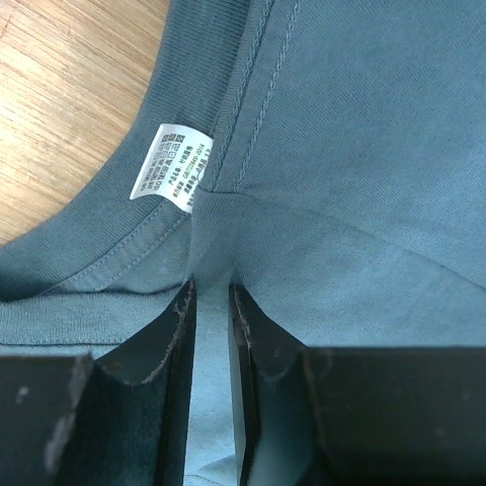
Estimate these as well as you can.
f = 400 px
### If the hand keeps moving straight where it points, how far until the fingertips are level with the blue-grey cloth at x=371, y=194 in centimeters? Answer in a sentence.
The gripper's remaining advance to be level with the blue-grey cloth is 2.1 cm.

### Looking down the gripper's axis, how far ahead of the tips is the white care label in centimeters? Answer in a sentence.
The forward distance from the fingertips along the approach axis to the white care label is 2.1 cm.

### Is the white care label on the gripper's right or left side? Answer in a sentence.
Relative to the gripper, the white care label is on the left.

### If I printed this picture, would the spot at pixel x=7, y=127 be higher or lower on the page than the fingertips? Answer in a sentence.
The spot at pixel x=7, y=127 is higher in the picture.

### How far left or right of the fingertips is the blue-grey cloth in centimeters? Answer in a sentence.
Relative to the jaws, the side-to-side position of the blue-grey cloth is 5.6 cm right.

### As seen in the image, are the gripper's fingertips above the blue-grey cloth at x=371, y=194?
No.

